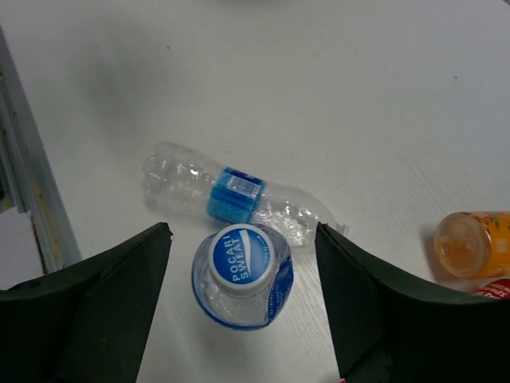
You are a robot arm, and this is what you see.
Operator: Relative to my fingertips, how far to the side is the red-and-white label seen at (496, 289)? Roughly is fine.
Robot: 23 centimeters to the right
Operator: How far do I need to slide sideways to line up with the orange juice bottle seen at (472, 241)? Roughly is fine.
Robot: 20 centimeters to the right
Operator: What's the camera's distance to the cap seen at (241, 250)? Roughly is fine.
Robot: approx. 14 centimeters
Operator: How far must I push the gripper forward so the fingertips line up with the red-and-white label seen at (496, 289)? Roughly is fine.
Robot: approx. 3 centimeters
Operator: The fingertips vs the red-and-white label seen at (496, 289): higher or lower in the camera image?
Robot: higher
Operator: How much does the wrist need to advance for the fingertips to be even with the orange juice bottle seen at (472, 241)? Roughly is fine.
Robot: approx. 7 centimeters
